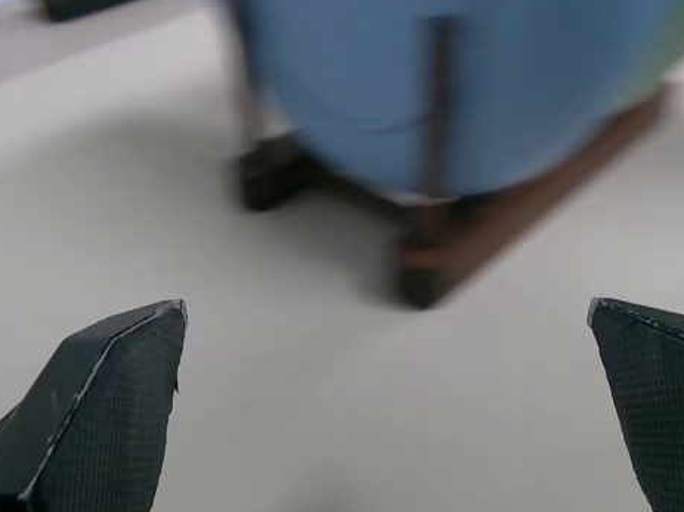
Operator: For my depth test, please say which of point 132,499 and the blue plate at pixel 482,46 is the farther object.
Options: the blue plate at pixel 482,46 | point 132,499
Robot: the blue plate at pixel 482,46
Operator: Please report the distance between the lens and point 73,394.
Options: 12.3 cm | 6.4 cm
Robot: 6.4 cm
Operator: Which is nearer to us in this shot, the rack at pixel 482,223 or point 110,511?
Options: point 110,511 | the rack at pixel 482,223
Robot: point 110,511
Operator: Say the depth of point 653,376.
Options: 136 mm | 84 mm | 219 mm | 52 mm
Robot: 84 mm
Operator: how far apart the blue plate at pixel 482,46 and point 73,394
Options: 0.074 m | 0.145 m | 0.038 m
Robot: 0.145 m
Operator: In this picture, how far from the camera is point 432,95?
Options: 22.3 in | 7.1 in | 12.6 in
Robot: 7.1 in
